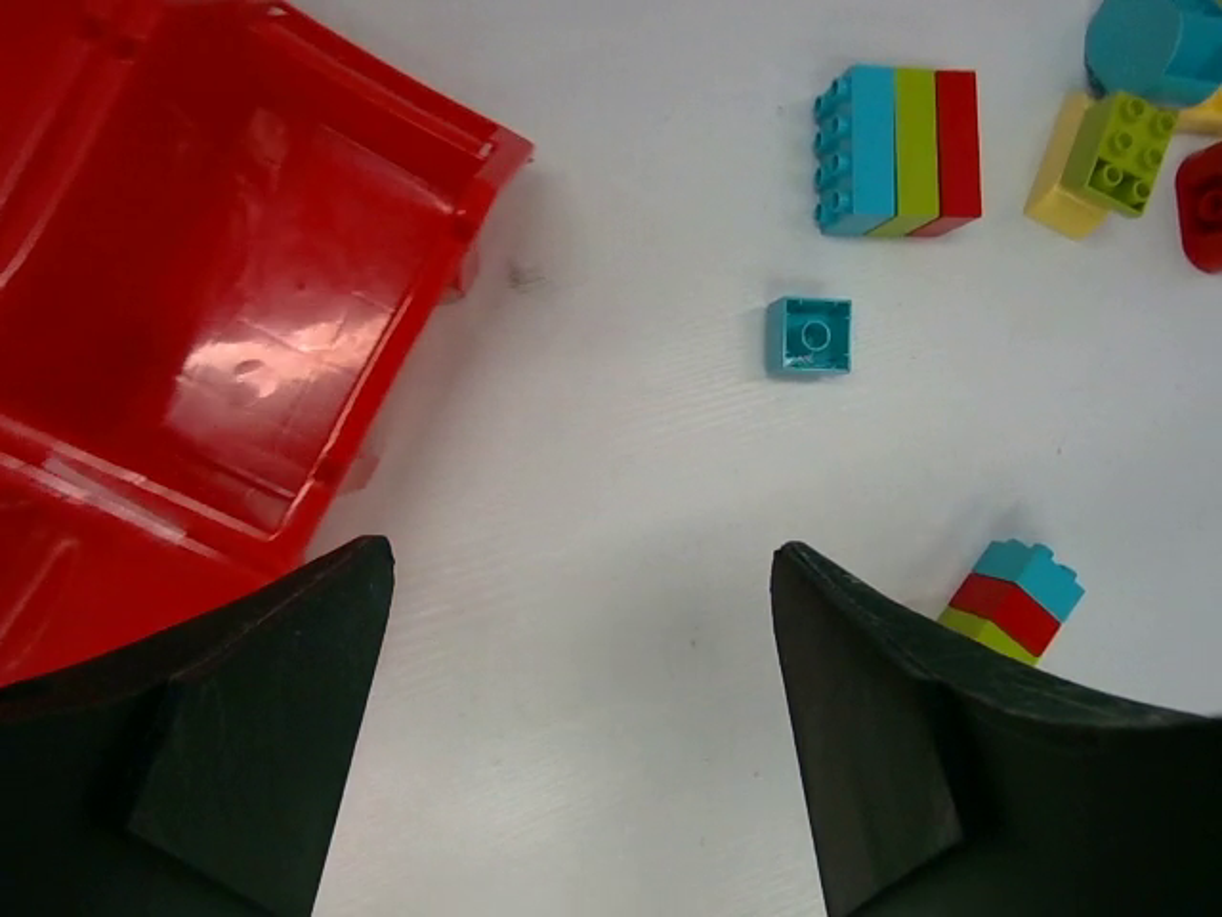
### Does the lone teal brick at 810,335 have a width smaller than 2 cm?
no

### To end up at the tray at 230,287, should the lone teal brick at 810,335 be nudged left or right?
left

